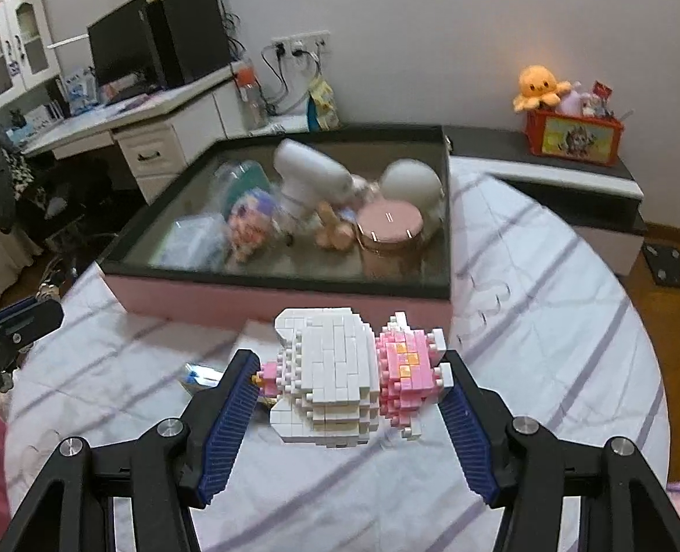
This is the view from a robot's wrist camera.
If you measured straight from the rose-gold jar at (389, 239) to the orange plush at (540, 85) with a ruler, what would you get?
~103.8 centimetres
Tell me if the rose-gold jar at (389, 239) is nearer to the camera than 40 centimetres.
yep
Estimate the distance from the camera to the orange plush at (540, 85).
~86.6 centimetres
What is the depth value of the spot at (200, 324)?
~26.5 centimetres
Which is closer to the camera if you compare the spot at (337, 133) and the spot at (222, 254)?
the spot at (222, 254)
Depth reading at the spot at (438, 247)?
~27.9 centimetres
